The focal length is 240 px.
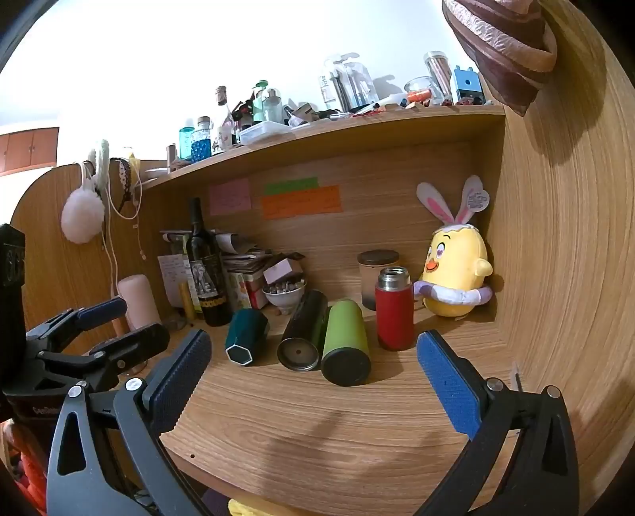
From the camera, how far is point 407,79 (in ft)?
1.422

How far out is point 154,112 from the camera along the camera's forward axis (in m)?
0.665

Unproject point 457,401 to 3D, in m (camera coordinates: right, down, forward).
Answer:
(0.052, 0.050, 0.067)

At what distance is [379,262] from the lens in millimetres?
478

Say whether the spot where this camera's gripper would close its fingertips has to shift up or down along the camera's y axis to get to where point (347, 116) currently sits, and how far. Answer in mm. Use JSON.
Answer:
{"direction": "up", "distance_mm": 251}

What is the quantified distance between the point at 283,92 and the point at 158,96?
0.578 m

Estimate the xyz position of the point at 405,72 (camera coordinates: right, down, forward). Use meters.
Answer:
(0.223, -0.464, 0.428)

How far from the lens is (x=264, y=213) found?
630 mm

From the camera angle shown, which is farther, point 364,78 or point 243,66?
point 243,66

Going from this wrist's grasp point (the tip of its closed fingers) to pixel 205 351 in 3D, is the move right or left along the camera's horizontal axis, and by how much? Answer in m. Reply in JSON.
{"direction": "left", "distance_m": 0.052}

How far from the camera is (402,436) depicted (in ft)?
0.670

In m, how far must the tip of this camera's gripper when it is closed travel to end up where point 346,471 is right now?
0.178

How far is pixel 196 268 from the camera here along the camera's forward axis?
493 millimetres

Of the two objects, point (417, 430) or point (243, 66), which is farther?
point (243, 66)

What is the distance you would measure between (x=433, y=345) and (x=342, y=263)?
1.681 ft

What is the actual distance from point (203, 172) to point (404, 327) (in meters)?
0.478

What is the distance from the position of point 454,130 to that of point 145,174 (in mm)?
690

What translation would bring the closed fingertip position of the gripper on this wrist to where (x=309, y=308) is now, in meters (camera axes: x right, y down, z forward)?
(-0.009, 0.046, 0.311)

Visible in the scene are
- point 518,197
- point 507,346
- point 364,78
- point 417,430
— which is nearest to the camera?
point 417,430

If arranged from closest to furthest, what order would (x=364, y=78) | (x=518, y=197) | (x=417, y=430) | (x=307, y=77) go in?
(x=417, y=430)
(x=518, y=197)
(x=364, y=78)
(x=307, y=77)

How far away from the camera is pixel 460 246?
1.224 feet

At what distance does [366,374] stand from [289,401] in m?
0.109

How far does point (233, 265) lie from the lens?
0.559 metres

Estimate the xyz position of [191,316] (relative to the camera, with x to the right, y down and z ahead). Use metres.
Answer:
(-0.318, 0.138, 0.572)

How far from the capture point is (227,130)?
1.341ft

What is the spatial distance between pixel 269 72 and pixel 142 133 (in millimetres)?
609

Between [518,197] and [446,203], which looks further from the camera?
[446,203]
